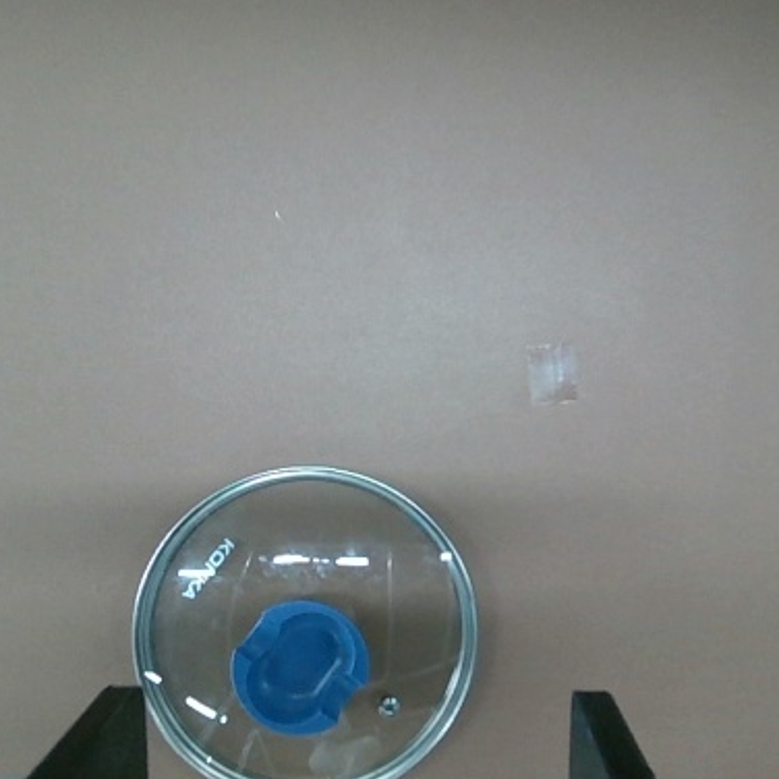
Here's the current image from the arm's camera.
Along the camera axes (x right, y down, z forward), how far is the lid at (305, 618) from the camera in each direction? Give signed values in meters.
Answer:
-0.047, 0.093, 0.357
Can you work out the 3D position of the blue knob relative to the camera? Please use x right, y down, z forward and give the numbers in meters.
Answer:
-0.049, 0.114, 0.358
